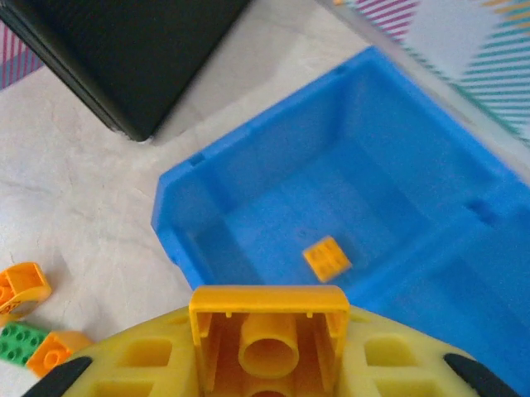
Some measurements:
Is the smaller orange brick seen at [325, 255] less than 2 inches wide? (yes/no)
Yes.
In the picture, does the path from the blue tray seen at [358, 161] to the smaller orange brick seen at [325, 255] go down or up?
down
